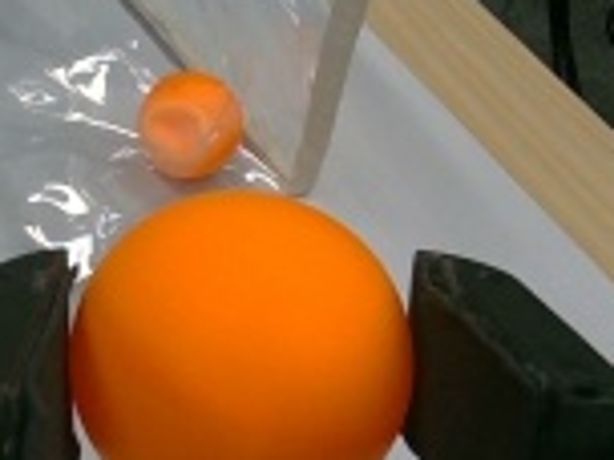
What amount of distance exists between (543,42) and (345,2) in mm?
1337

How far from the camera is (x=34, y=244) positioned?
0.31m

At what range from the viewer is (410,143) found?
1.287ft

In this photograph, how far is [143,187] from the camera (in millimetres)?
336

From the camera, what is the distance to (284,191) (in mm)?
352

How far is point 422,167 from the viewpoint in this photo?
1.266ft

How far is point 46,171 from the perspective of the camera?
0.33 meters

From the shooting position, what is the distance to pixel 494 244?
0.37m

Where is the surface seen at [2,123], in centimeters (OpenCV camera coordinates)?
(-12.0, -4.2, 33.3)

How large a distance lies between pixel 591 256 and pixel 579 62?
3.842 feet

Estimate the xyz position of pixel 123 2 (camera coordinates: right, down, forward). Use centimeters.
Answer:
(-8.3, -10.3, 39.1)

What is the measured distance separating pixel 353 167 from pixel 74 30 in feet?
0.44

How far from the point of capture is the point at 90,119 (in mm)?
347

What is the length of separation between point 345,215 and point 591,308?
10.4 centimetres

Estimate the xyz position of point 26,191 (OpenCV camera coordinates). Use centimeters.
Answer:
(-10.5, -1.5, 31.8)

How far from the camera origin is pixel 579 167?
0.44m
